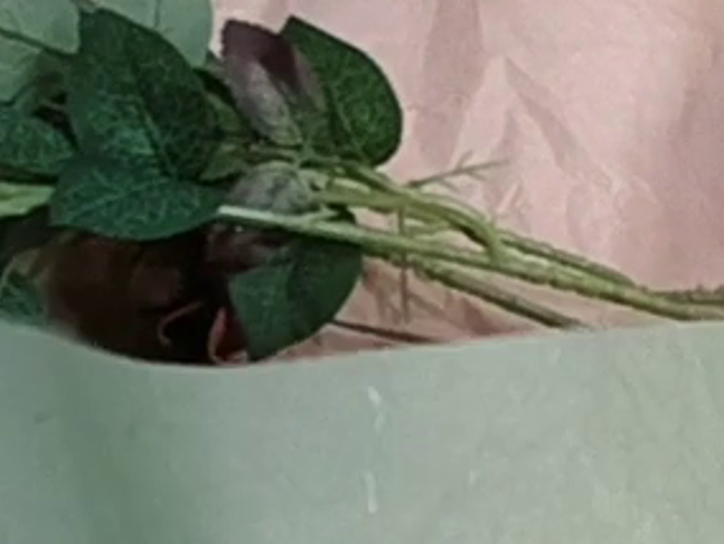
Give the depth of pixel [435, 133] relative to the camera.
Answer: 29cm.
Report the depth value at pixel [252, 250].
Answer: 19cm.
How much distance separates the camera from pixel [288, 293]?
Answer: 20cm.
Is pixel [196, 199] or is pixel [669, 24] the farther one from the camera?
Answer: Pixel [669, 24].
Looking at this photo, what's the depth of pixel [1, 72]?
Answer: 19cm.
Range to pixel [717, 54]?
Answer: 35cm.
